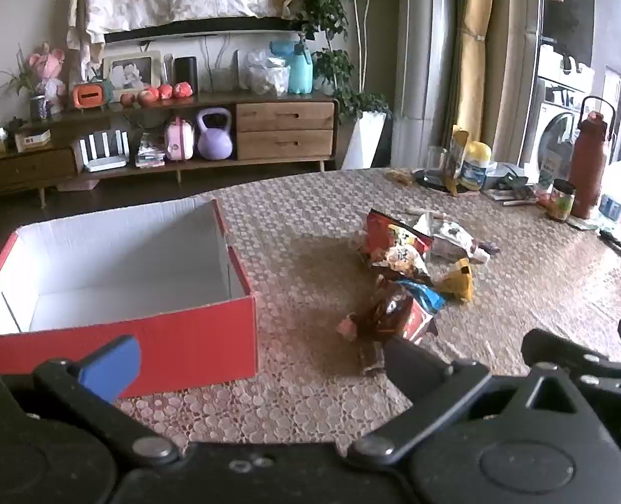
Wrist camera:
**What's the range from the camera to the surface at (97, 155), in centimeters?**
173.2 cm

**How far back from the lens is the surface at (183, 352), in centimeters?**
30.7 cm

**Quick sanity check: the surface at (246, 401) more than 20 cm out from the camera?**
yes

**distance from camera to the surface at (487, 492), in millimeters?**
47 mm

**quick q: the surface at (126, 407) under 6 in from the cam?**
no

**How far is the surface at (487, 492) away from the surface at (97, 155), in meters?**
2.118 m

